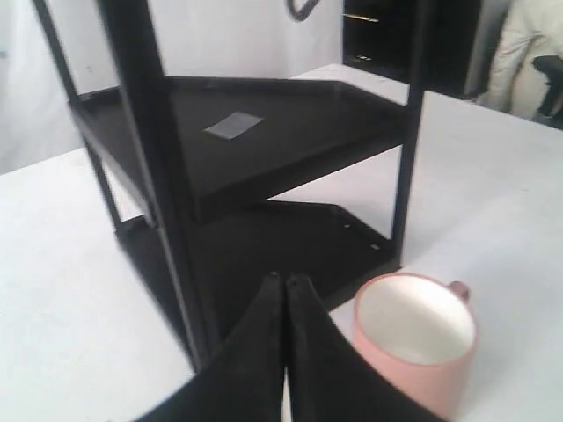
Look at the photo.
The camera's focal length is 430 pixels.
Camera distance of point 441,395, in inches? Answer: 11.0
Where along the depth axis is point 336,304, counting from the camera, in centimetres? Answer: 41.2
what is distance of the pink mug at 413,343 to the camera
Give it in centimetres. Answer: 35.8
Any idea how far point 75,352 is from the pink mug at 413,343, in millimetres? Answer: 294
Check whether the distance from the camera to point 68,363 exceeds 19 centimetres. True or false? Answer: true
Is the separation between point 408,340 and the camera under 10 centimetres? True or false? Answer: false
